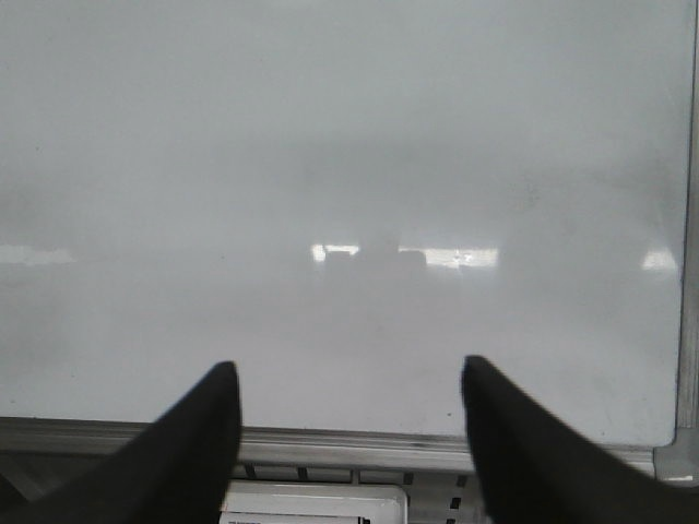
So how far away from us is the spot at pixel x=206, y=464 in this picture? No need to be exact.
3 inches.
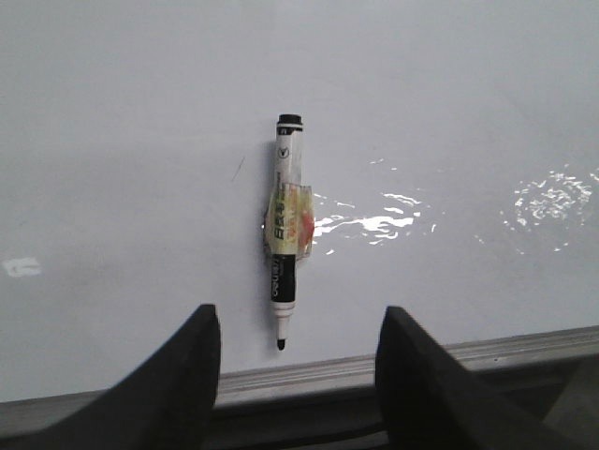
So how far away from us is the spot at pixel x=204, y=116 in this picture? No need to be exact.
11 inches.
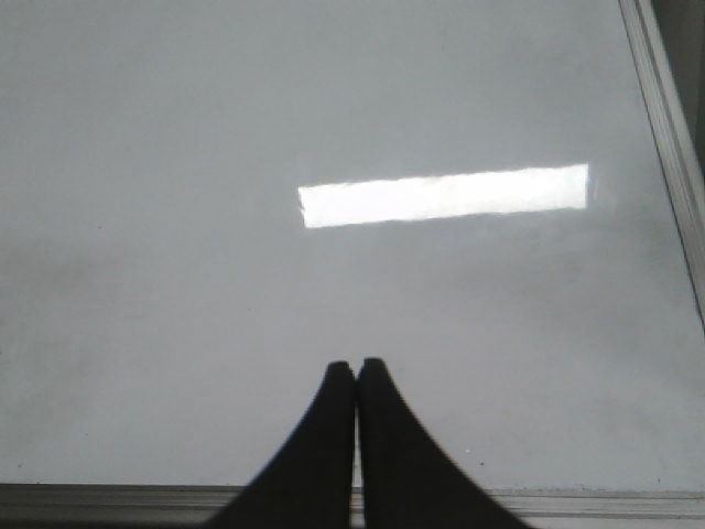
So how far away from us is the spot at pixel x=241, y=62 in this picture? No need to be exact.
15 inches.
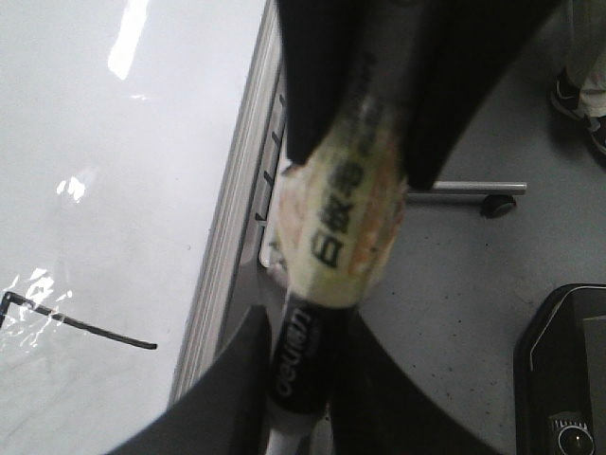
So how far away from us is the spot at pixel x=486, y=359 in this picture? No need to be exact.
37 inches.
